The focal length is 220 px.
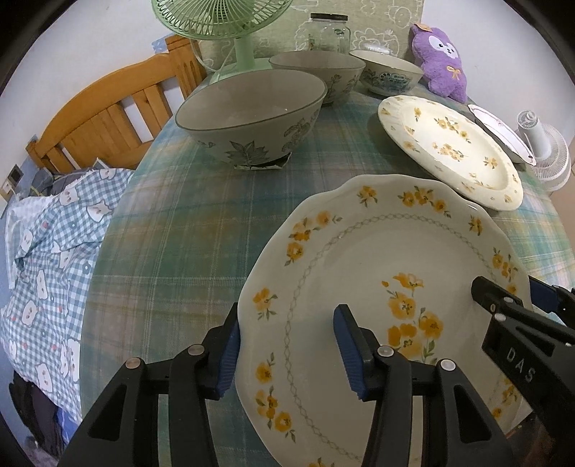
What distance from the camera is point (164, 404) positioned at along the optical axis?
0.351ft

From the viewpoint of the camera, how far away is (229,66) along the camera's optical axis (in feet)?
1.068

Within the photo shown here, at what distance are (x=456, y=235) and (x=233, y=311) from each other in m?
0.164

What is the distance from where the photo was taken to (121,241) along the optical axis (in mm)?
168

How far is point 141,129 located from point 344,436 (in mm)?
848

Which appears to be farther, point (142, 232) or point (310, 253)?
point (142, 232)

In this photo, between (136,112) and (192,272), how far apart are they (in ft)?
2.228

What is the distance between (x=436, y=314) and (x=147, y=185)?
293 millimetres

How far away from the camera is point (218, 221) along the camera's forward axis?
172 mm

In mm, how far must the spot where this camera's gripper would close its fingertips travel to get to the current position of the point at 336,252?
45

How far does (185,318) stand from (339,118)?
27.4 cm

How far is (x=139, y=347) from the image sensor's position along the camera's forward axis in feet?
0.410

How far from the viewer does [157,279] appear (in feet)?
0.494

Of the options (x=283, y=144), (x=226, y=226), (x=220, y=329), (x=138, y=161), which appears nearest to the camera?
(x=220, y=329)

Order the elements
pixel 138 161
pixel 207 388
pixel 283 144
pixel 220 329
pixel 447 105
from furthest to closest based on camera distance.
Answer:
pixel 138 161 → pixel 447 105 → pixel 283 144 → pixel 220 329 → pixel 207 388

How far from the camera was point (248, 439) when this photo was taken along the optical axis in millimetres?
98

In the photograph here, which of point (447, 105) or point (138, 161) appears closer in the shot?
point (447, 105)

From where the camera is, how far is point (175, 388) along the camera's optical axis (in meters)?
0.054

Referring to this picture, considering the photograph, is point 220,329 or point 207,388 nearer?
point 207,388

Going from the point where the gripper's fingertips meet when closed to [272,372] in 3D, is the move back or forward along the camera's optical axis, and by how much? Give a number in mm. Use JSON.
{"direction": "back", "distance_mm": 31}

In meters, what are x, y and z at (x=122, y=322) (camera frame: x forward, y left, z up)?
(0.133, 0.135, -0.058)

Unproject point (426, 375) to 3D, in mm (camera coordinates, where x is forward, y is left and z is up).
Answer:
(62, -52, -48)

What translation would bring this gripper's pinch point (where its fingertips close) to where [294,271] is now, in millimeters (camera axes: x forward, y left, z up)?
(-7, -3, 23)

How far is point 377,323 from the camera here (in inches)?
4.83

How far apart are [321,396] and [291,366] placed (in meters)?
0.025

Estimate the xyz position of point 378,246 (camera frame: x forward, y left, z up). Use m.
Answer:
(0.140, -0.060, 0.003)

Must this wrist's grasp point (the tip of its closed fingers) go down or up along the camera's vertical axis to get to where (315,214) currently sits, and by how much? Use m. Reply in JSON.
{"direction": "up", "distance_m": 0.056}
